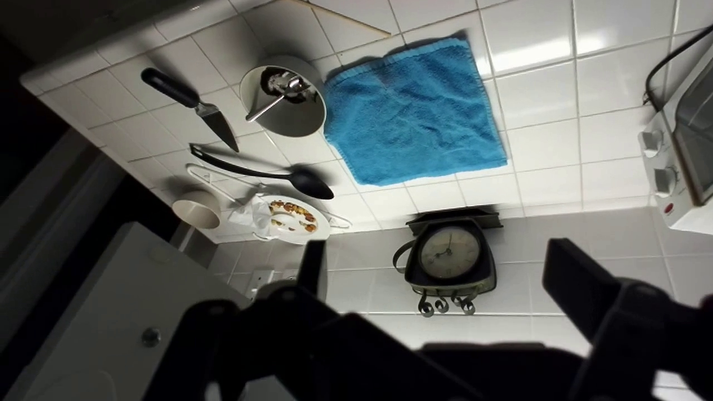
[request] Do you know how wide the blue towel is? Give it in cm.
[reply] 30.2 centimetres
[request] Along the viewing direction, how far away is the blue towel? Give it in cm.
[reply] 73.8 centimetres
